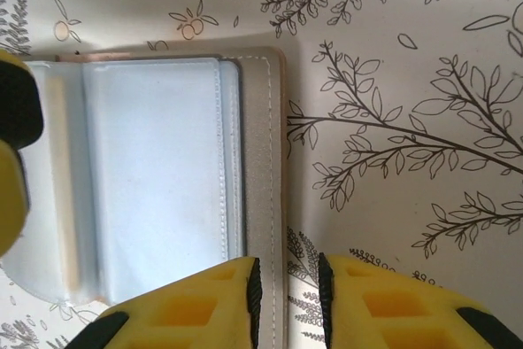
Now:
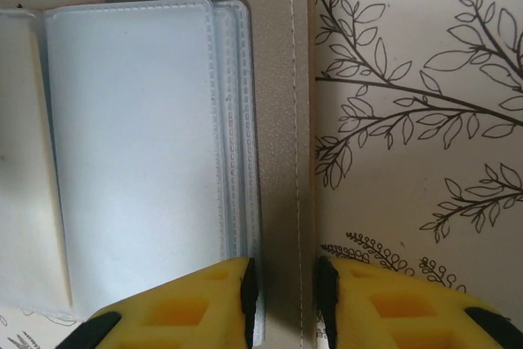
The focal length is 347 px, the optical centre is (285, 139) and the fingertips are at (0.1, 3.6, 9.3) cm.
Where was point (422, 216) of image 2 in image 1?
[413, 235]
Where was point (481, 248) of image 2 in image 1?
[464, 263]
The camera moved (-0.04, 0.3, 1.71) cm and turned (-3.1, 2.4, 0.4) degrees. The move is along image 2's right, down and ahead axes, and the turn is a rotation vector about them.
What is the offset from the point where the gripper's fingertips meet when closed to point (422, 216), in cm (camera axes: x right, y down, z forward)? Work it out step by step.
In image 1: (413, 235)
Lens distortion: small
Corrected for the turn = (413, 235) rotated by (3.1, -2.4, -0.4) degrees = (396, 213)
Shift in x = 396 − 422 = -26 px
Pixels from centre = 396 − 285 = 111 px
Depth = (focal length × move right − pixels from centre × move ahead) / shift = (347 × (-0.04) − 111 × 1.71) / (-26) = (-13.88 − 189.81) / (-26) = -203.69 / (-26) = 7.8 cm
Right of the camera = (x − centre x) × depth / focal length = (422 − 285) × 7.8 / 347 = 3.1 cm
Down from the camera = (y − centre y) × depth / focal length = (216 − 139) × 7.8 / 347 = 1.7 cm
Offset = (right, down, depth) − fingertips = (3.1, 1.7, 7.8) − (0.1, 3.6, 9.3) = (3.0, -1.9, -1.5) cm
Would the fingertips close on that exact spot? no
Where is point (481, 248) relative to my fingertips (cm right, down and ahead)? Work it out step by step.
In image 1: (464, 263)
Lens distortion: small
Corrected for the turn = (464, 263) rotated by (3.1, -2.4, -0.4) degrees = (444, 239)
Shift in x = 444 − 481 = -37 px
Pixels from centre = 444 − 285 = 159 px
Depth = (focal length × move right − pixels from centre × move ahead) / shift = (347 × (-0.04) − 159 × 1.71) / (-37) = (-13.88 − 271.89) / (-37) = -285.77 / (-37) = 7.7 cm
Right of the camera = (x − centre x) × depth / focal length = (481 − 285) × 7.7 / 347 = 4.3 cm
Down from the camera = (y − centre y) × depth / focal length = (248 − 139) × 7.7 / 347 = 2.4 cm
Offset = (right, down, depth) − fingertips = (4.3, 2.4, 7.7) − (0.1, 3.6, 9.3) = (4.2, -1.2, -1.6) cm
Would the fingertips close on that exact spot? maybe
